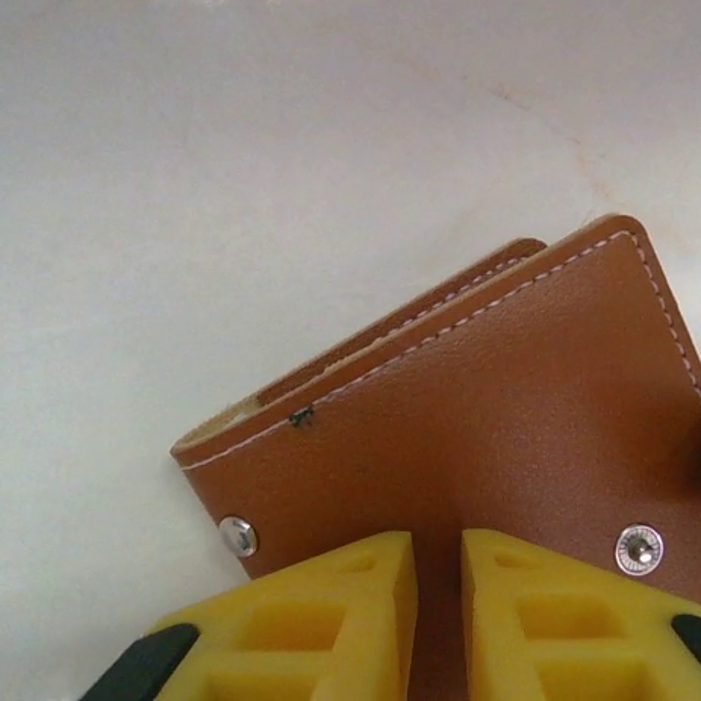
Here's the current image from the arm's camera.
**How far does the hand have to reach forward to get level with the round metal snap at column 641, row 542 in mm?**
Along the tool axis, the round metal snap at column 641, row 542 sits beyond the tool tip by 6 mm.

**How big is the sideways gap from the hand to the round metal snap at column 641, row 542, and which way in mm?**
The off-center distance of the round metal snap at column 641, row 542 from the gripper centerline is 35 mm to the right.

